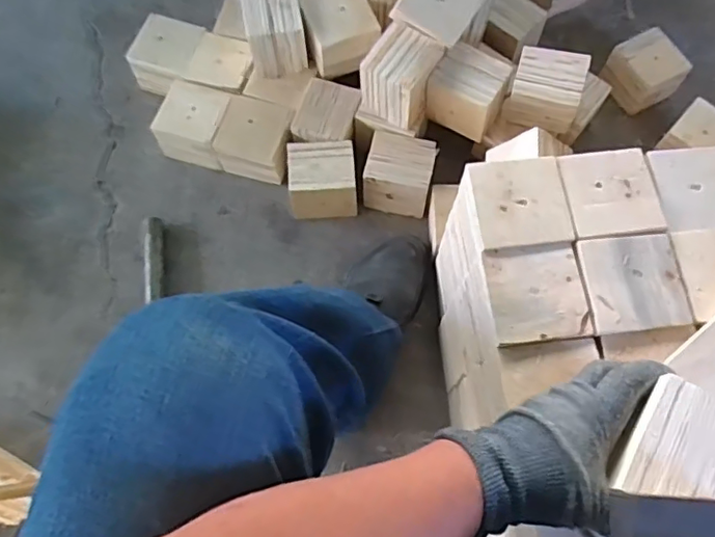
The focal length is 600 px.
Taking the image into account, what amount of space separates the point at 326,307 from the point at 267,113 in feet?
1.48

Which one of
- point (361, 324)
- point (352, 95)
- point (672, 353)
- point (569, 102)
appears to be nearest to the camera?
point (672, 353)

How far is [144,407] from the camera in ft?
1.06

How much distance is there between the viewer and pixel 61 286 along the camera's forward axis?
0.91 meters

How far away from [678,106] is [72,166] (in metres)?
0.98

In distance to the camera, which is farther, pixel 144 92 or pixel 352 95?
pixel 144 92

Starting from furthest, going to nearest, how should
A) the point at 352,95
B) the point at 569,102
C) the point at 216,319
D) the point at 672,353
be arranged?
the point at 352,95 → the point at 569,102 → the point at 672,353 → the point at 216,319

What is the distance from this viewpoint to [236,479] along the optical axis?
1.094ft

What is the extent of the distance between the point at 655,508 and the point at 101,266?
2.666 ft

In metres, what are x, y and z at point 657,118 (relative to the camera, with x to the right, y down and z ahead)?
(0.493, -0.246, 0.958)

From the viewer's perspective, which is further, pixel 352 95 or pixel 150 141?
pixel 150 141

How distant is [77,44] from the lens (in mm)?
1079

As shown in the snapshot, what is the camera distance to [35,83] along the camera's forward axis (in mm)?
1071

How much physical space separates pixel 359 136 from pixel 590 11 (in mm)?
529

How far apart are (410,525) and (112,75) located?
99.2cm

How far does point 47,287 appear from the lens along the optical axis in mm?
899

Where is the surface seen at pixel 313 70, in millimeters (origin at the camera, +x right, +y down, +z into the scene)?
(-66, -304, 930)

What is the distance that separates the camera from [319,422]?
425mm

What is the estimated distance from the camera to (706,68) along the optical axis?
101.1cm

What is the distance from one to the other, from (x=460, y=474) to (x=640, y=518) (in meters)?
0.11

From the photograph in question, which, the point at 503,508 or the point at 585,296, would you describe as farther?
the point at 585,296

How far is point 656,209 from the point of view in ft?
1.89

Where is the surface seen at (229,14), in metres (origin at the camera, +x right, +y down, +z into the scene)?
(-0.201, -0.405, 0.974)
